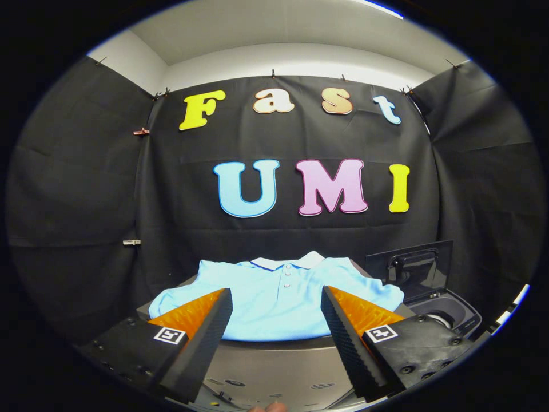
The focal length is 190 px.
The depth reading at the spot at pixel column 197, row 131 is 0.89m.
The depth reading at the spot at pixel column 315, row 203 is 0.89m.
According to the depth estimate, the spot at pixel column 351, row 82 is 0.92m from the camera.
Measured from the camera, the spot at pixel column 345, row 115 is 0.91m away.
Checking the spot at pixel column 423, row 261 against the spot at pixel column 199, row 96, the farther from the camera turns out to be the spot at pixel column 199, row 96.
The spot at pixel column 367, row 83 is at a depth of 0.92m.
